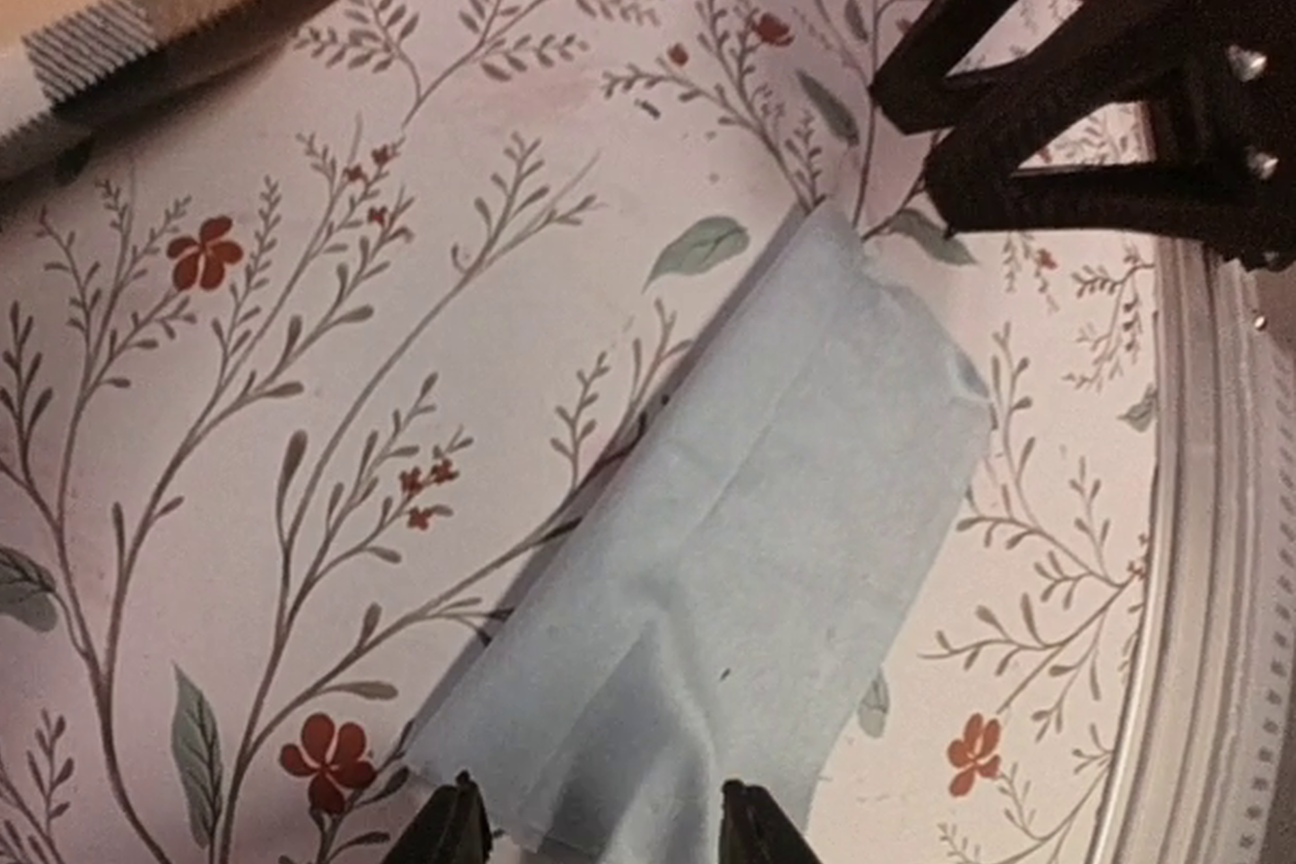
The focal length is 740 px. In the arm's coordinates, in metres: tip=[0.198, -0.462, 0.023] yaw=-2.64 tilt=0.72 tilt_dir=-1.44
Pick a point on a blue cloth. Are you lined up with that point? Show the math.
Blue cloth: pixel (699, 640)
Going straight down, the gripper lands at: (564, 784)
Error right in the picture: about 0.025 m
Error up in the picture: about 0.023 m
Picture right, in the arm's axes = (cos(yaw), sin(yaw)) = (cos(-2.64), sin(-2.64)) = (-0.877, -0.481)
Picture up, in the arm's axes = (-sin(yaw), cos(yaw)) = (0.481, -0.877)
Move = error right * picture right + error up * picture up = 0.025 * (-0.877, -0.481) + 0.023 * (0.481, -0.877) = (-0.011, -0.032) m
Target = tip + move = (0.198, -0.462) + (-0.011, -0.032) = (0.187, -0.494) m
Distance to move = sqrt((-0.011)^2 + (-0.032)^2) = 0.034 m
Lined up (within 0.02 m)? 0.034 >= 0.02, so no
